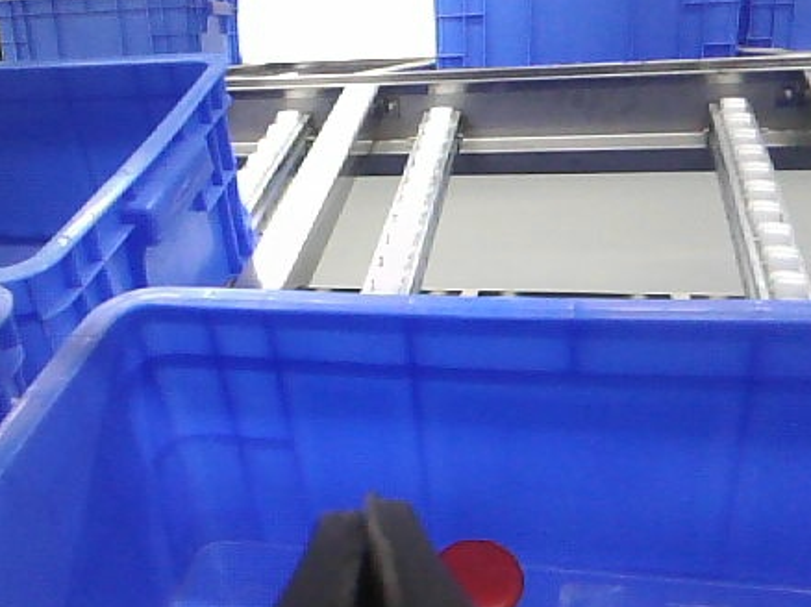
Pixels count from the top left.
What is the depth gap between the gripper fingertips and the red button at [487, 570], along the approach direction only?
around 8.7 in

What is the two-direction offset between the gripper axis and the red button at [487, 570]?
right: 2.1 in / down: 6.1 in

